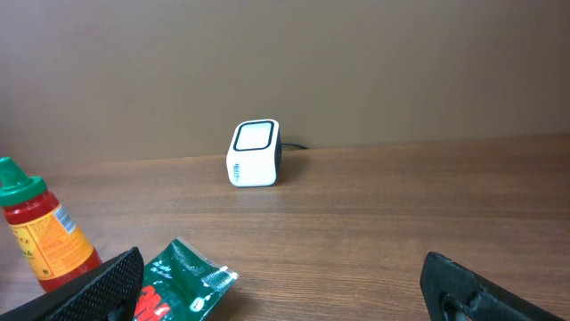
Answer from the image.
From the surface at (335, 226) to the surface at (393, 302) it is 13.2 centimetres.
The real-world distance between the surface at (24, 154) and the surface at (18, 187) is approximately 72.4 centimetres.
Of the two, the surface at (24, 154) and the surface at (18, 187), the one nearest the camera is the surface at (18, 187).
Seen from the camera, the surface at (112, 181) lies at a depth of 65.5 centimetres.
